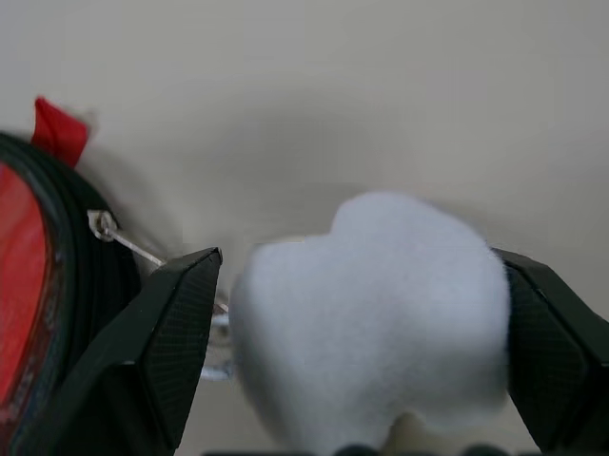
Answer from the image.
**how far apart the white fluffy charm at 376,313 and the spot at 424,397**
About 1.9 cm apart.

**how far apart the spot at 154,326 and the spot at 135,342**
About 0.4 cm apart.

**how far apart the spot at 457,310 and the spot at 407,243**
About 1.7 cm apart.

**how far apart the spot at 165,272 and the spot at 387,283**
About 4.6 cm apart.

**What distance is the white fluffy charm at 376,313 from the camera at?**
It's about 7.6 cm away.

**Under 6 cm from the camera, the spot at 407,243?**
no

